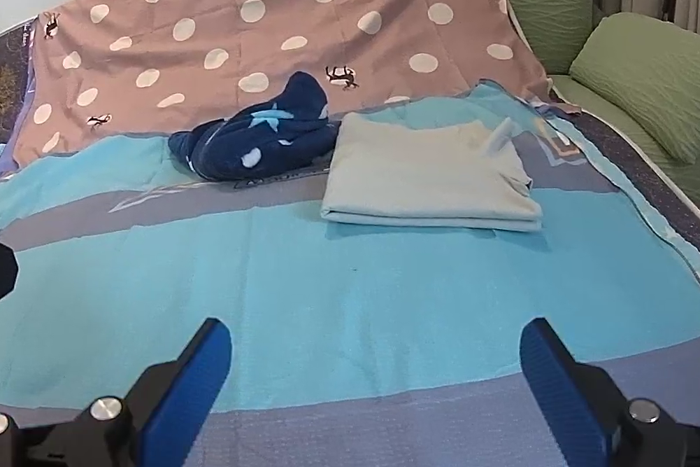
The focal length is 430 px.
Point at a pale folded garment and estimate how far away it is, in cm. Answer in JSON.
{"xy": [430, 183], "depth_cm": 45.5}
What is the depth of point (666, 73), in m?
0.767
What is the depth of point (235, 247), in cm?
40.5
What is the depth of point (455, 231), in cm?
41.4
